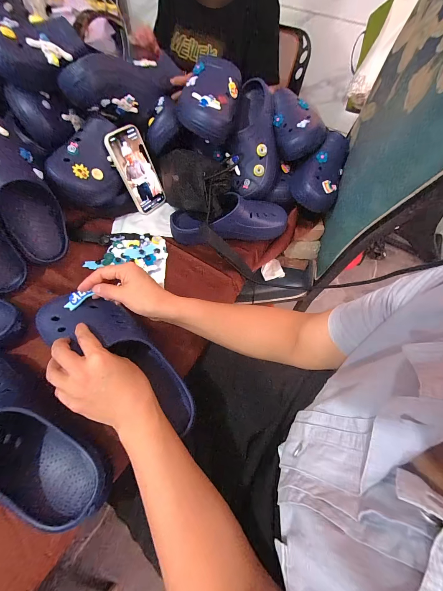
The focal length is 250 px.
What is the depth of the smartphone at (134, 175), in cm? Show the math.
Edges: (117, 128), (152, 211)
Actual size across the view ~ 19.6 cm
Size in the image = sqrt((152 - 117)**2 + (211 - 128)**2) = 90 px
Distance = focal length * actual size / size in the image = 250 * 19.6 / 90 = 54.4 cm
